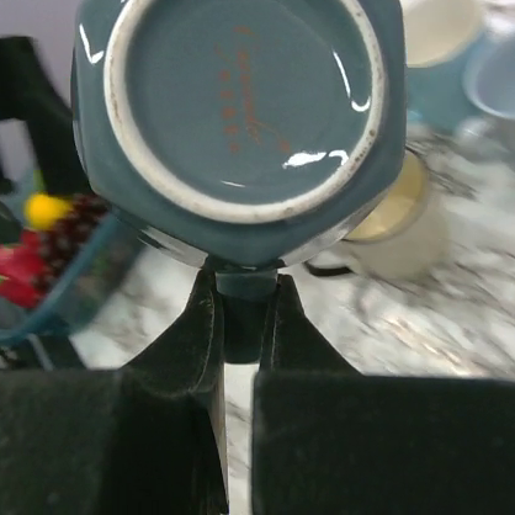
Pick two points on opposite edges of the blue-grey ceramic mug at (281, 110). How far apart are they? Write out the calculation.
Physical span ≈ 6.5 cm
Endpoints: (74, 110), (404, 110)
Span in the image = 404 - 74 = 330 px
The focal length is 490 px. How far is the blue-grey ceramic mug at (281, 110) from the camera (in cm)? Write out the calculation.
Distance from the camera = focal length * physical span / span in the image = 490 * 6.5 / 330 = 9.7 cm
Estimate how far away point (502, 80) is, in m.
0.364
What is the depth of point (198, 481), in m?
0.062
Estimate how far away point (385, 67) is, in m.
0.094
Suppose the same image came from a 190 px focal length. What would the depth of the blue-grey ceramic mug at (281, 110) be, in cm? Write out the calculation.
Distance from the camera = focal length * physical span / span in the image = 190 * 6.5 / 330 = 3.7 cm
